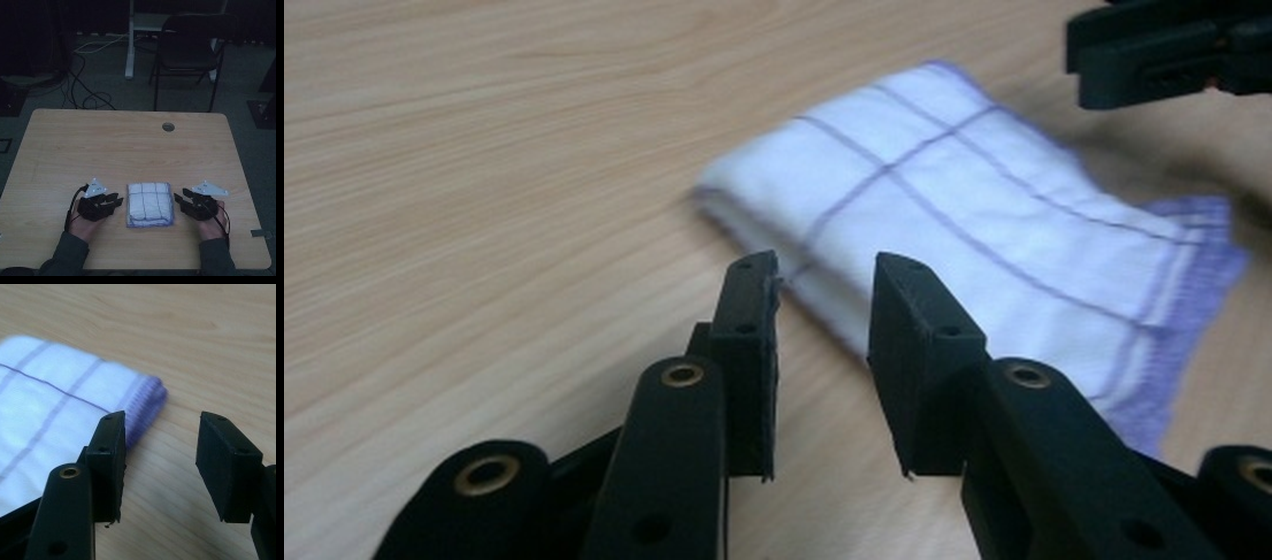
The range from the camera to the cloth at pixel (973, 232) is 6.4 inches.
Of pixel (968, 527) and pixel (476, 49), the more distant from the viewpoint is pixel (476, 49).
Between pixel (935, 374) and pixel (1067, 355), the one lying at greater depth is pixel (1067, 355).
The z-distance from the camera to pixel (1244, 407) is 6.7 inches.
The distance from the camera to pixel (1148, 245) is 6.4 inches.
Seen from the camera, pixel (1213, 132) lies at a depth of 11.4 inches.
